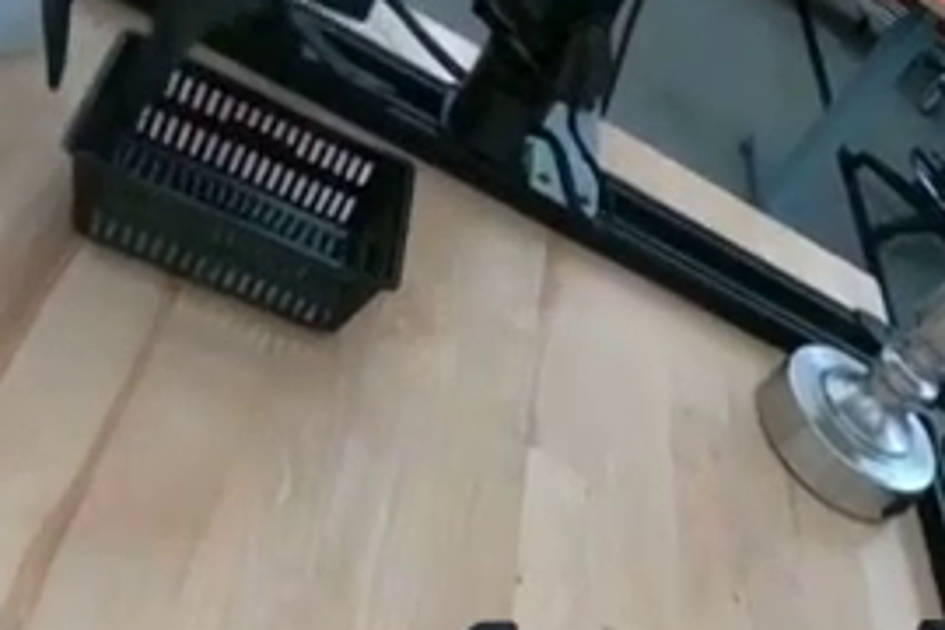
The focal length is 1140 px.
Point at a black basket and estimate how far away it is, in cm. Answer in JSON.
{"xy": [218, 145], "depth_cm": 58.1}
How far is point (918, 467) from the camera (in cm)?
73.7
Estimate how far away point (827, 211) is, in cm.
314.8
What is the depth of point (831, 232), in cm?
307.8
